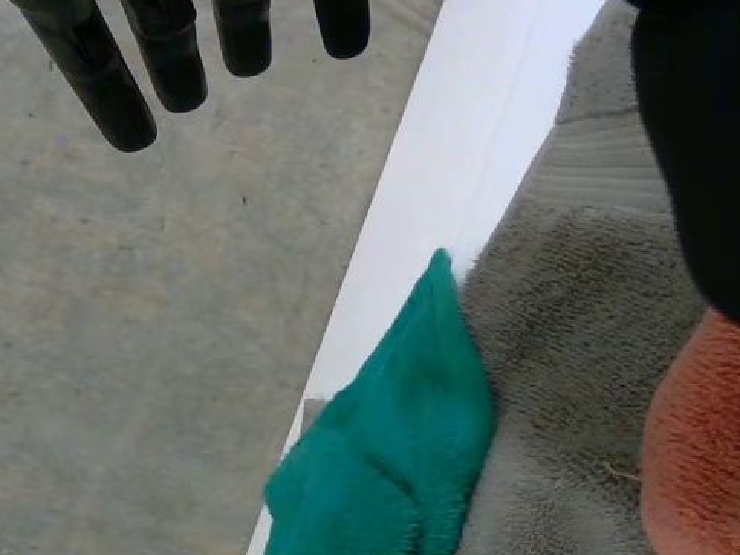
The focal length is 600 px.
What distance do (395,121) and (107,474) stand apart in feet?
1.209

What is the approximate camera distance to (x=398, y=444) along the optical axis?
26.7 centimetres

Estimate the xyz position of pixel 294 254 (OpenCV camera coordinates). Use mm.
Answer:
(-63, -19, 495)

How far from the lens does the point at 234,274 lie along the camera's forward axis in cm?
47.7

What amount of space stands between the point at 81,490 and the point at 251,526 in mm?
136

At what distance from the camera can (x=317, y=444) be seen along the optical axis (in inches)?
12.79

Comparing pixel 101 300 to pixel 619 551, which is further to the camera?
pixel 101 300

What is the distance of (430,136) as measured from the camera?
1.465 ft

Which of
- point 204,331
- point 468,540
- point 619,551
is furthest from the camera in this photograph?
point 204,331

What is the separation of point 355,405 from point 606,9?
0.251 meters

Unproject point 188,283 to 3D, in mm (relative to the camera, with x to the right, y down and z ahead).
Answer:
(-141, 5, 463)

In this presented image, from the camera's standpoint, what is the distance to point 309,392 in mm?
489

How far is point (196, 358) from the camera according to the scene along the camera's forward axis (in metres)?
0.468

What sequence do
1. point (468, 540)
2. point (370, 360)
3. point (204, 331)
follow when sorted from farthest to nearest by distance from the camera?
point (204, 331), point (370, 360), point (468, 540)

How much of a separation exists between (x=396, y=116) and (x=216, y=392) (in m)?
0.278

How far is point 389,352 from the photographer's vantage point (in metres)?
0.353

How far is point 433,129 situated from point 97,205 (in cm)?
25.4

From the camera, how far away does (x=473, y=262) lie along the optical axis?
0.323 meters

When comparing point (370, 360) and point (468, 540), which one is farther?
point (370, 360)

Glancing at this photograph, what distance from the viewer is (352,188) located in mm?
513

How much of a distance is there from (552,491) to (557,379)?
1.55 inches

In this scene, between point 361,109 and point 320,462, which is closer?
point 320,462

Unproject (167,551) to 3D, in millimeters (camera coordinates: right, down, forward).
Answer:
(-160, 216, 465)
